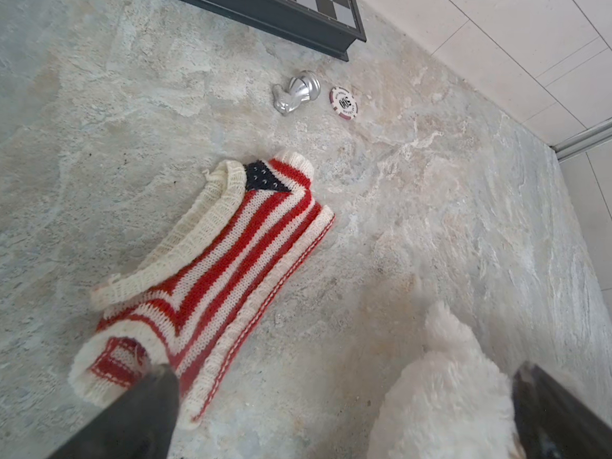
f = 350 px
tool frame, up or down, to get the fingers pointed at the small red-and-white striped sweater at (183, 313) down
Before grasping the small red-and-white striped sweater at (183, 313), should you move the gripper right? no
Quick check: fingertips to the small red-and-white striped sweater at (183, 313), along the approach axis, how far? approx. 97 millimeters
